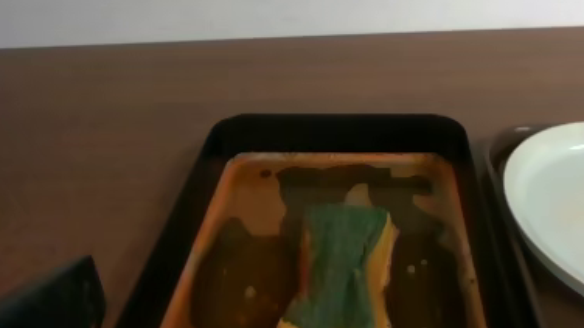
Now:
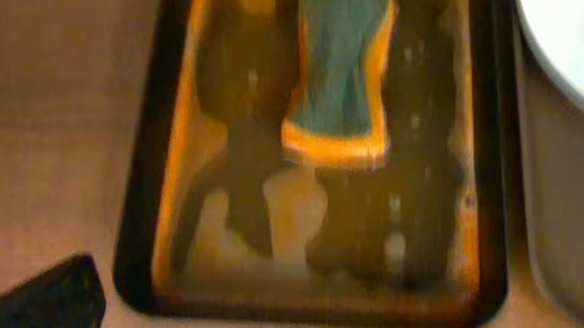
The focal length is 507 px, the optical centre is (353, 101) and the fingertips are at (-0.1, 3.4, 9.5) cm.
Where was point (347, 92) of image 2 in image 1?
[347, 292]
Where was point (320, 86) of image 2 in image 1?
[320, 284]
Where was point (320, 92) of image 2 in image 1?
[320, 289]
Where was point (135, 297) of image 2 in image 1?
out of view
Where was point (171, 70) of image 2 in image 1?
[166, 286]
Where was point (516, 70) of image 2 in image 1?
[524, 280]
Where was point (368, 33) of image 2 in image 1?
[369, 243]
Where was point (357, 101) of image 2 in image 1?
[359, 298]
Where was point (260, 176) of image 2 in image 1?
out of view
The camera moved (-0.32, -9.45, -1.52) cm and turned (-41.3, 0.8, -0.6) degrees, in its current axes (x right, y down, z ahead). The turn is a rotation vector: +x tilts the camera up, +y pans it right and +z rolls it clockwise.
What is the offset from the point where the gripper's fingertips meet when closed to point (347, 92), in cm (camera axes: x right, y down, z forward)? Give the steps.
Same point in image 1: (347, 292)
Lens distortion: small
Without the rotation = (347, 292) rotated by (41.3, -0.8, 0.6) degrees = (340, -90)
Disparity in y = -90 − 92 = -182 px
Pixels from centre = -90 − 101 = -191 px
Depth = (focal length × move down − pixels from centre × move ahead) ÷ disparity = (507 × (-9.45) − (-191) × (-1.52)) ÷ (-182) = (-4791.15 − 290.32) ÷ (-182) = -5081.47 ÷ (-182) = 27.9 cm
Right of the camera = (x − centre x) × depth ÷ focal length = (347 − 353) × 27.9 ÷ 507 = -0.3 cm
Down from the camera = (y − centre y) × depth ÷ focal length = (92 − 101) × 27.9 ÷ 507 = -0.5 cm
From the fingertips = (right, down, depth) − fingertips = (-0.3, -0.5, 27.9) − (-0.1, 3.4, 9.5) = (-0.2, -3.9, 18.4) cm
Is that point where the fingertips would close? no
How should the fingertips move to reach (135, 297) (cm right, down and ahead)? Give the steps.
Same point in image 1: out of view, so can't triangulate
Depth by eye ≈ 26.3 cm
Right of the camera ≈ -11.4 cm
Down from the camera ≈ 10.3 cm
From the fingertips = (right, down, depth) − fingertips = (-11.4, 10.3, 26.3) − (-0.1, 3.4, 9.5) = (-11.3, 6.9, 16.8) cm
Is that point where the fingertips would close? no
